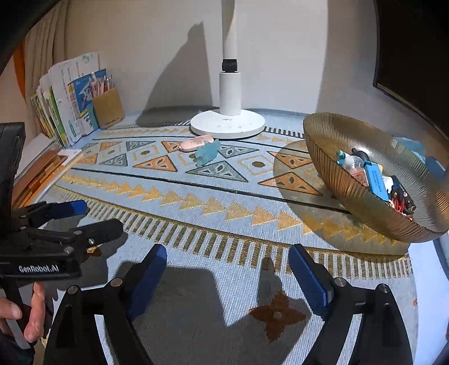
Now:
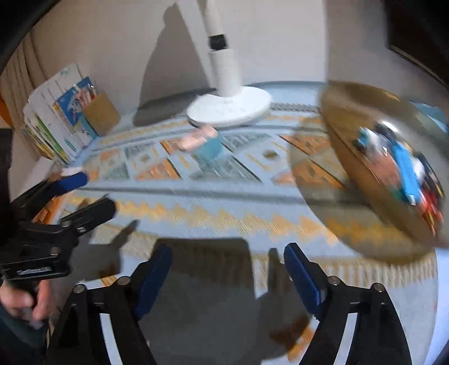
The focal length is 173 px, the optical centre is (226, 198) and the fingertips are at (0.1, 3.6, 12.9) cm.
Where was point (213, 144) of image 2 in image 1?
[210, 150]
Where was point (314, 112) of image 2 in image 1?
[300, 137]
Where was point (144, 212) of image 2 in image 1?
[137, 193]
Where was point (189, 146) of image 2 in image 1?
[188, 148]
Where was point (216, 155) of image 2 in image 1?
[211, 159]
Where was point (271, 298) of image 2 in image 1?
[251, 274]
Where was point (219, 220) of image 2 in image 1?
[208, 206]
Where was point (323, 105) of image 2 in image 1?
[311, 128]
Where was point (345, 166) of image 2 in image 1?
[325, 178]
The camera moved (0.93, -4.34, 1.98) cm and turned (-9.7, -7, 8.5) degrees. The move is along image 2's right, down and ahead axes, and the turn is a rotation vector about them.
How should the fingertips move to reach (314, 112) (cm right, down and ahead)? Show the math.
In image 1: (300, 137)
Lens distortion: too large to triangulate
Estimated depth ≈ 24.7 cm
Right of the camera ≈ 15.4 cm
Down from the camera ≈ -15.2 cm
From the fingertips = (right, down, depth) - fingertips = (15.4, -15.2, 24.7) - (0.1, 3.6, 12.9) = (15.3, -18.8, 11.8) cm
Between the fingers? no
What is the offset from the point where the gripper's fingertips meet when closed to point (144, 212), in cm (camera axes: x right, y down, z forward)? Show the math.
In image 1: (137, 193)
Lens distortion: small
Without the rotation = (137, 193) rotated by (9.7, 7, -8.5) degrees = (159, 176)
Disparity in y = 176 - 212 = -36 px
Pixels from centre = 176 - 198 = -22 px
Depth = (focal length × move down - pixels from centre × move ahead) / disparity = (173 × (-4.34) - (-22) × 1.98) / (-36) = (-750.82 - (-43.56)) / (-36) = -707.26 / (-36) = 19.6 cm
Right of the camera ≈ -10.1 cm
Down from the camera ≈ 1.7 cm
From the fingertips = (right, down, depth) - fingertips = (-10.1, 1.7, 19.6) - (0.1, 3.6, 12.9) = (-10.2, -1.9, 6.7) cm
Between the fingers? no
